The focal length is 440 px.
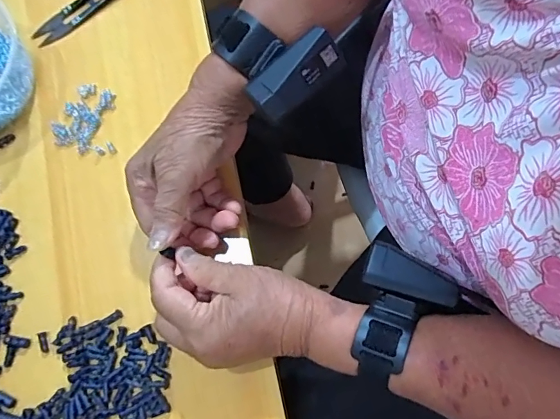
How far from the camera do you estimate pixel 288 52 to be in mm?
301

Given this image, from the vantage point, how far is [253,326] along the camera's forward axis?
307 millimetres

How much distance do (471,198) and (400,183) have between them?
8.5 centimetres

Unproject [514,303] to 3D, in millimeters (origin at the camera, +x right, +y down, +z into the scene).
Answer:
(129, 51, 229)

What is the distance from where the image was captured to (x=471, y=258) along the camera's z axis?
0.269 metres

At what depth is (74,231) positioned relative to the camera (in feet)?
1.358

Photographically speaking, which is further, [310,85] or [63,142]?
[63,142]

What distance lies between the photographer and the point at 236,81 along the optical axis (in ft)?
1.059

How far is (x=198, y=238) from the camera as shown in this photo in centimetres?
36.9

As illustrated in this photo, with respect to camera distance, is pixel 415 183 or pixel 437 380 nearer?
pixel 437 380

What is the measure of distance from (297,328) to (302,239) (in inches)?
22.10

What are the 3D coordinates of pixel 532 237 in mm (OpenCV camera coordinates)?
(124, 14, 204)

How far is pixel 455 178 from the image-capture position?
0.254 m

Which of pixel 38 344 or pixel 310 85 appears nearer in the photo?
pixel 310 85

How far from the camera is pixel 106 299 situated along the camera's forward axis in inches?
15.49

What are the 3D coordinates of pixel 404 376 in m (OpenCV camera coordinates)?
(0.083, 0.110, 0.285)

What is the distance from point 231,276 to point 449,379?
162mm

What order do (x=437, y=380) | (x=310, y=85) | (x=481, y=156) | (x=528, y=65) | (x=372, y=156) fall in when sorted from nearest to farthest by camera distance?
1. (x=528, y=65)
2. (x=481, y=156)
3. (x=437, y=380)
4. (x=310, y=85)
5. (x=372, y=156)

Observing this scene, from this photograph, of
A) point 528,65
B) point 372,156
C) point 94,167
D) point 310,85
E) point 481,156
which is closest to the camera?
point 528,65

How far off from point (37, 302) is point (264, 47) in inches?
11.13

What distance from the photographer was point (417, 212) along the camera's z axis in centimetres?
32.4

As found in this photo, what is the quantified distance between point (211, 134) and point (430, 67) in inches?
6.26

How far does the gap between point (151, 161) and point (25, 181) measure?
0.161m
